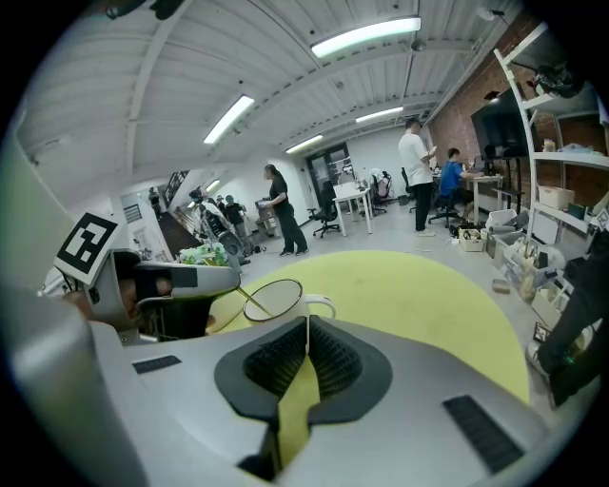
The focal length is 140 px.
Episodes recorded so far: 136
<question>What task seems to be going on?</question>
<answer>Stirring in a mug</answer>
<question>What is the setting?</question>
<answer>It is a busy workshop or office space with a round yellow table in front.</answer>
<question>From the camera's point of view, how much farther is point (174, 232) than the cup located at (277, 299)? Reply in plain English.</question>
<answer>Something like 501 cm.</answer>
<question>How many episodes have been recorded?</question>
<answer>136 episodes</answer>
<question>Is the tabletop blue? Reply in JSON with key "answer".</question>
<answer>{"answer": "no"}</answer>
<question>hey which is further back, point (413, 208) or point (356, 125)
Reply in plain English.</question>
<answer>Point (356, 125) is the farther one.</answer>
